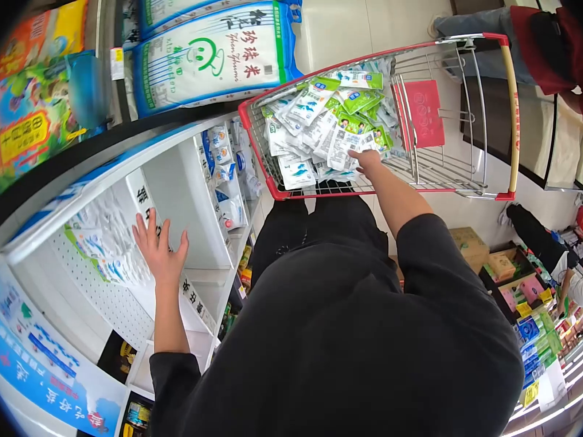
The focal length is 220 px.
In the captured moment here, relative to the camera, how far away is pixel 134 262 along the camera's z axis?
1.471ft

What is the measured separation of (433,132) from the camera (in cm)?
58.4

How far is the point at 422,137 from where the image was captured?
0.608 meters

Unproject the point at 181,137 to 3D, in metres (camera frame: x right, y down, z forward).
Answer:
(-0.317, -0.232, 0.558)

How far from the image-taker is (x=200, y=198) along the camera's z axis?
29.71 inches

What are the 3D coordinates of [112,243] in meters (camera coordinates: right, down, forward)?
(-0.412, 0.056, 0.389)

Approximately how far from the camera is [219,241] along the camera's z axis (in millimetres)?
846

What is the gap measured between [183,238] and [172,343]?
24.6cm

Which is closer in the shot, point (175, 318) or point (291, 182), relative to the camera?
point (175, 318)

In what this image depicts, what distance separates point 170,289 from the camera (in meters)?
0.427

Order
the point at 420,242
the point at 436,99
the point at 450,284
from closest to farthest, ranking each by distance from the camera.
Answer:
the point at 450,284
the point at 420,242
the point at 436,99

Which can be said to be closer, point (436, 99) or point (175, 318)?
point (175, 318)

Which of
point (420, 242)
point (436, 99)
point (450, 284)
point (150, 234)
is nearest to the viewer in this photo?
point (450, 284)

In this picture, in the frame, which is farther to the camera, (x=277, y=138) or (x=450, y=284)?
(x=277, y=138)

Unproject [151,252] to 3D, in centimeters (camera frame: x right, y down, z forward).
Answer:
(-30.2, 7.2, 40.9)

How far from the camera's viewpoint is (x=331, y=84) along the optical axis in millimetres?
625

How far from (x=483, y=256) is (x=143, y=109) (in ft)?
7.819

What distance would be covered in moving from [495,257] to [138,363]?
280.8 cm

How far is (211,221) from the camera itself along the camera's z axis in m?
0.798

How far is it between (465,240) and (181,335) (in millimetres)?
1896

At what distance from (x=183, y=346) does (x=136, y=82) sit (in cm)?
92.0

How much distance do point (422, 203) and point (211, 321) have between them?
688mm

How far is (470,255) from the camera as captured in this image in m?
1.315
